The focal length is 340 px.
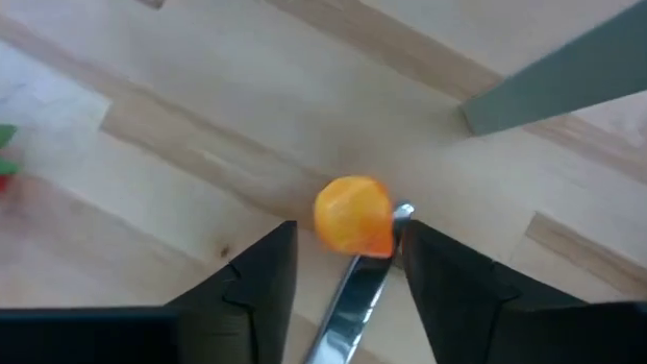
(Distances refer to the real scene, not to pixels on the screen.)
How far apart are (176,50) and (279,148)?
0.198ft

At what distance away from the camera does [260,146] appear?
14.2cm

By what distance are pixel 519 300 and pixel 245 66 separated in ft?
0.42

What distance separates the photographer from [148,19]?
0.468ft

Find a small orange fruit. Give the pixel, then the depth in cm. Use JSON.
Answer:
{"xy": [351, 212], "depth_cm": 11.9}

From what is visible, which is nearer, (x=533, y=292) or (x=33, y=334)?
(x=33, y=334)

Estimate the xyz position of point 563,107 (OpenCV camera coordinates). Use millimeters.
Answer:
(62, -19, 86)

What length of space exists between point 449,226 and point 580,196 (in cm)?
5.6

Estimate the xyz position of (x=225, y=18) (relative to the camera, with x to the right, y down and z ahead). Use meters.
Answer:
(-0.041, -0.069, 0.142)

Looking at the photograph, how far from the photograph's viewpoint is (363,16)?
0.14 m

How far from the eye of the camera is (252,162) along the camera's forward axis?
14.2 cm

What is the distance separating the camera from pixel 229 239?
0.14 meters

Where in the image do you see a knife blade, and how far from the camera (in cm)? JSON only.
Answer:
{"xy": [356, 292], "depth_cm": 14.0}

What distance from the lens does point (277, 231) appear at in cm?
9.7

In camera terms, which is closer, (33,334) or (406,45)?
(33,334)

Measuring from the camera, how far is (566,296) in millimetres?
61

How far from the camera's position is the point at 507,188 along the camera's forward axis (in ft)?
0.46

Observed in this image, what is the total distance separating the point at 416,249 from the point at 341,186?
0.04 metres

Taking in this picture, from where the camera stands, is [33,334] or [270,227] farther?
[270,227]
